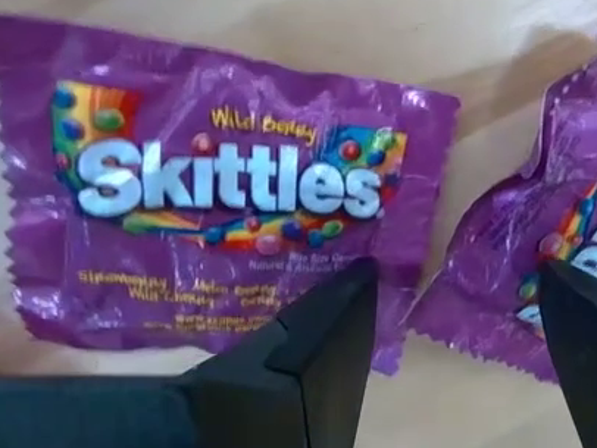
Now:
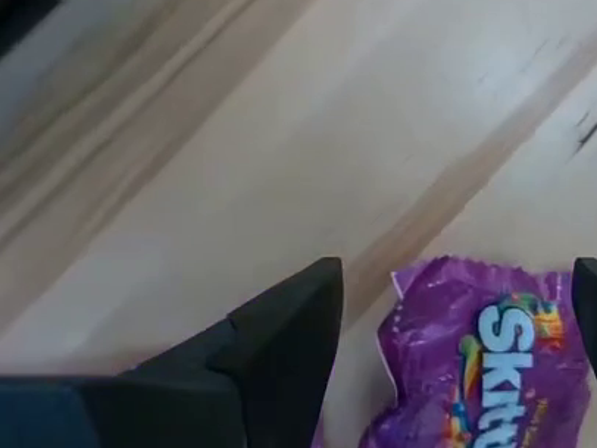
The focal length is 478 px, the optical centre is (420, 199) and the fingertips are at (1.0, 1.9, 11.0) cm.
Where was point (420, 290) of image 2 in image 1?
[596, 72]
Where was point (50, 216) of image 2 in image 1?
out of view
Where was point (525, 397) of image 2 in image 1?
out of view
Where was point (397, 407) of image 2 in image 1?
[530, 178]
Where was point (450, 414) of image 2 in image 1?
[575, 210]
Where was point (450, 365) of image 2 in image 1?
out of view
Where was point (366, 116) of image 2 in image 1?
out of view
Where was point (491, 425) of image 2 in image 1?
out of view
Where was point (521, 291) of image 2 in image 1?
out of view
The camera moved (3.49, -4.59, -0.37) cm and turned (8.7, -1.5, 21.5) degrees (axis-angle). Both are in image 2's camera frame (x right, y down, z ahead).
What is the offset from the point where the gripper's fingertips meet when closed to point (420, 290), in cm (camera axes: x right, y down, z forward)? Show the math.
Same point in image 1: (596, 72)
Lens distortion: small
With the camera's turn undone = (596, 72) rotated by (-8.7, 1.5, -21.5) degrees = (559, 89)
Disparity in y = 89 - 290 = -201 px
Pixels from centre = 89 - 199 = -110 px
Depth = (focal length × move down - pixels from centre × move ahead) / disparity = (478 × (-4.59) - (-110) × (-0.37)) / (-201) = (-2194.02 - 40.7) / (-201) = -2234.72 / (-201) = 11.1 cm
Right of the camera = (x - centre x) × depth / focal length = (420 - 420) × 11.1 / 478 = 0.0 cm
Down from the camera = (y - centre y) × depth / focal length = (290 - 199) × 11.1 / 478 = 2.1 cm
Offset = (right, down, depth) - fingertips = (0.0, 2.1, 11.1) - (1.0, 1.9, 11.0) = (-1.0, 0.2, 0.1) cm
Would the fingertips close on that exact spot? yes
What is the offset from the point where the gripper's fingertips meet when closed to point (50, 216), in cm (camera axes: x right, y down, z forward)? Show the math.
Same point in image 1: out of view, so can't triangulate
Estimated depth ≈ 10.3 cm
Right of the camera = (x - centre x) × depth / focal length = (50 - 420) × 10.3 / 478 = -8.0 cm
Down from the camera = (y - centre y) × depth / focal length = (216 - 199) × 10.3 / 478 = 0.4 cm
Offset = (right, down, depth) - fingertips = (-8.0, 0.4, 10.3) - (1.0, 1.9, 11.0) = (-9.0, -1.5, -0.7) cm
Would the fingertips close on that exact spot? no
